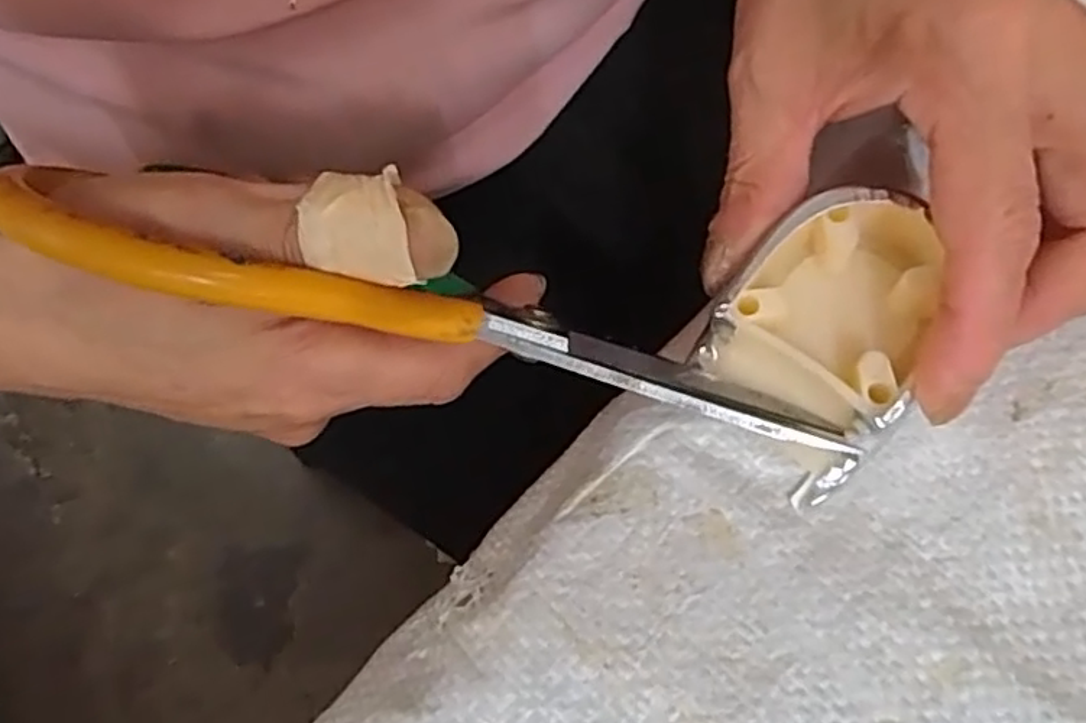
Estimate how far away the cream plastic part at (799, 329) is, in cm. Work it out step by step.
Edges: (911, 195), (799, 510)
Physical size: about 7.7 cm
Size in the image = sqrt((911 - 799)^2 + (510 - 195)^2) = 334 px
Focal length: about 830 px
Depth = focal length * physical size / size in the image = 830 * 7.7 / 334 = 19.1 cm
